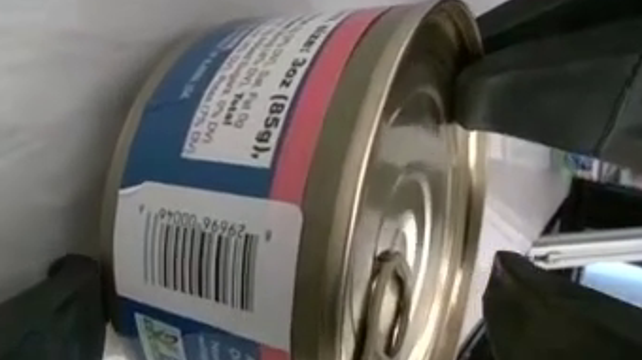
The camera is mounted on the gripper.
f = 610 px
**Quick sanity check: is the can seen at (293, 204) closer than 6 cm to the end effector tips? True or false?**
True

